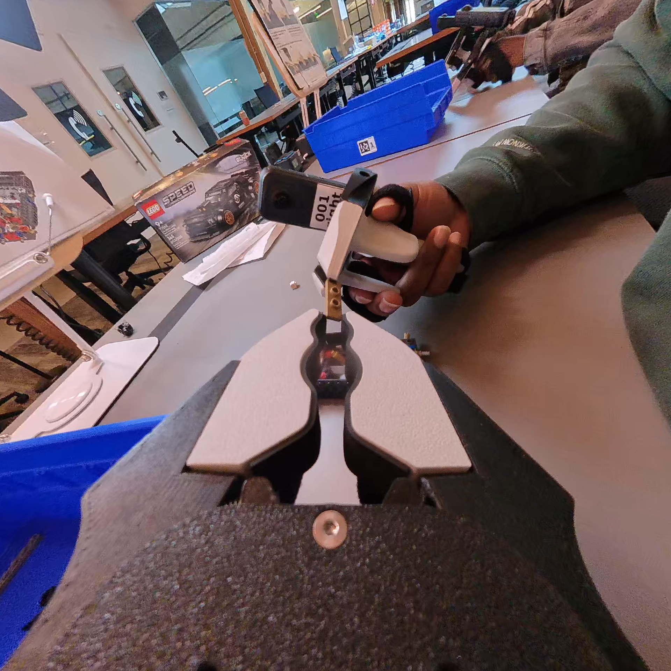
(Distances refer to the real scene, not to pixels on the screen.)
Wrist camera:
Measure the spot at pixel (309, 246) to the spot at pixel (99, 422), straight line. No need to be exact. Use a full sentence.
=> The Euclidean distance from the spot at pixel (309, 246) to the spot at pixel (99, 422) measures 0.37 m.
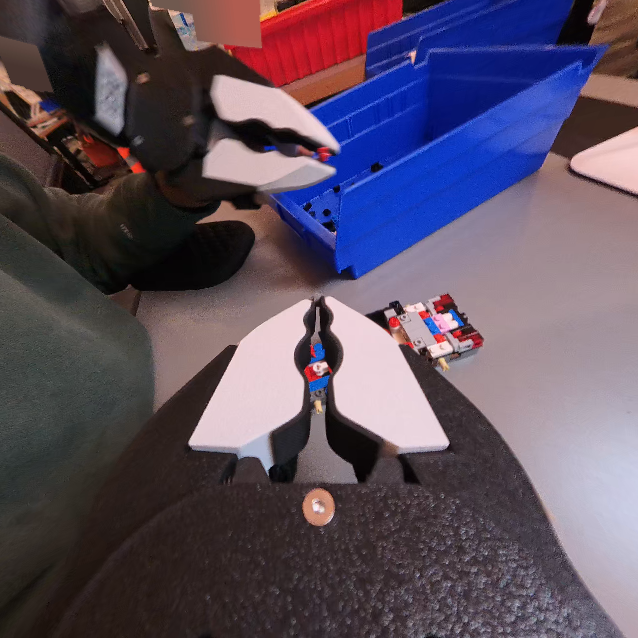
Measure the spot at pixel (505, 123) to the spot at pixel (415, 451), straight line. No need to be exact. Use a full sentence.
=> The Euclidean distance from the spot at pixel (505, 123) to the spot at pixel (415, 451) measures 0.30 m.
